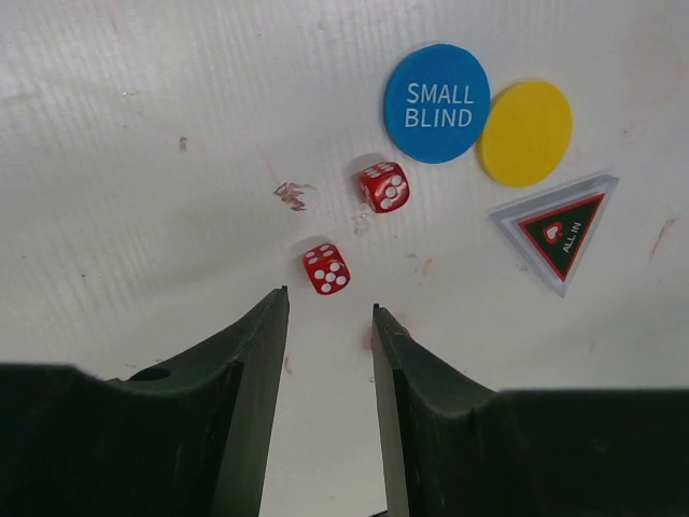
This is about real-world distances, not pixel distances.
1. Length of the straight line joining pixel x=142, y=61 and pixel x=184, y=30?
1.9 centimetres
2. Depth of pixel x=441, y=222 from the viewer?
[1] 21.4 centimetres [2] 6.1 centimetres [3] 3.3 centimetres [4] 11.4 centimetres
[1] 21.4 centimetres
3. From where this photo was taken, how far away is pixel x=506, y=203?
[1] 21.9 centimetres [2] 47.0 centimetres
[1] 21.9 centimetres
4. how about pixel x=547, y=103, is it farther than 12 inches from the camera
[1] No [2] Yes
[1] No
